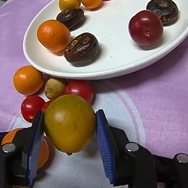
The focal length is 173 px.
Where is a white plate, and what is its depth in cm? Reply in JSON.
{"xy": [115, 33], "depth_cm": 22.0}
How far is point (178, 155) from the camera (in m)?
0.07
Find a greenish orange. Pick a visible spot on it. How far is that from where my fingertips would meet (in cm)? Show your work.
Where the fingertips would meet: pixel (72, 118), depth: about 12.9 cm
Greenish orange: pixel (70, 123), depth: about 10.6 cm
Forward = object depth - fingertip depth = 10.6 - 12.9 = -2.3 cm
Right of the fingertips: about -0.2 cm
Down from the fingertips: about -0.4 cm
Distance = sqrt(forward^2 + right^2 + down^2) = sqrt((-2.3)^2 + (-0.2)^2 + (-0.4)^2) = 2.3 cm
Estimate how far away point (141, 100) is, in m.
0.15
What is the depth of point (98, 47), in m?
0.20
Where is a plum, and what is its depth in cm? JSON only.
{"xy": [145, 27], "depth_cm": 15.9}
